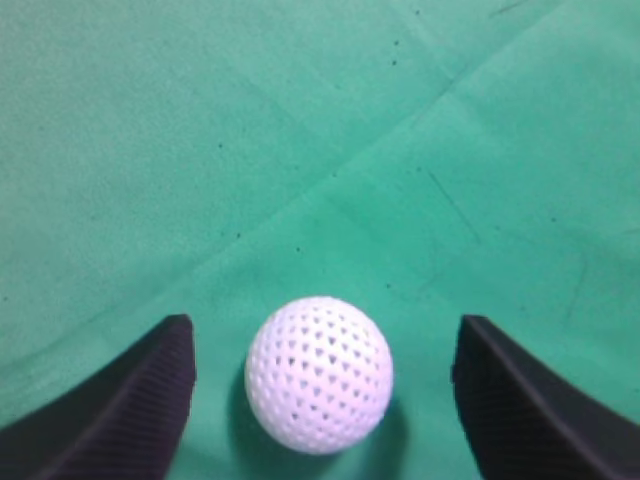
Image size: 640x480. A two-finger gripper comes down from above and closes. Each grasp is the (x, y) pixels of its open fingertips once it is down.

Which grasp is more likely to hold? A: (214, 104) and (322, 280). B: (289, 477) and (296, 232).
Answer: B

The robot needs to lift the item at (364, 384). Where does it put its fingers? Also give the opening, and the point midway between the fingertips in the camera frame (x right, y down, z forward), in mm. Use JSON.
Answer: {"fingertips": [[215, 401], [402, 310]], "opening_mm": 62, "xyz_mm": [-2, 39, 148]}

